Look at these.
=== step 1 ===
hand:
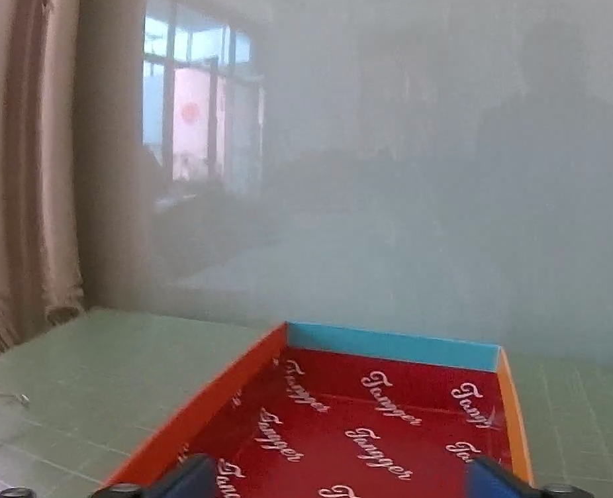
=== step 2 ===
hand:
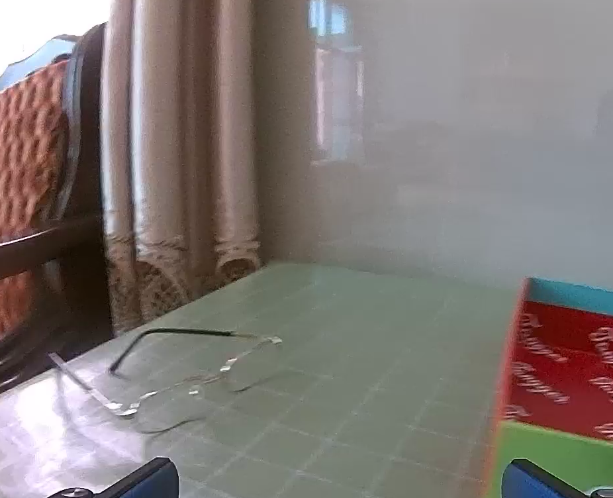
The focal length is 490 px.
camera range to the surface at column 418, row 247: 0.602 m.
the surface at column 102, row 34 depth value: 0.680 m.
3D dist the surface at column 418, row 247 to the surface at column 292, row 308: 0.206 m.
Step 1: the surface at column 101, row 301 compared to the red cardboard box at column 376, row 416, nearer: The red cardboard box at column 376, row 416.
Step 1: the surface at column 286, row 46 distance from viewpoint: 0.533 m.
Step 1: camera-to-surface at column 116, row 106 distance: 0.622 m.
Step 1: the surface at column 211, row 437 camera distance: 0.257 m.
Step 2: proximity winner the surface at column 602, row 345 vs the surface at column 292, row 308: The surface at column 602, row 345.
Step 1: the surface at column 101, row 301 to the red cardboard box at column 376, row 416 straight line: 0.480 m.
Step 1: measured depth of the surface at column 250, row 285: 0.582 m.
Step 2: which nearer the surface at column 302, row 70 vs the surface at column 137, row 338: The surface at column 137, row 338.
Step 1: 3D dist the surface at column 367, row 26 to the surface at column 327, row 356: 0.353 m.
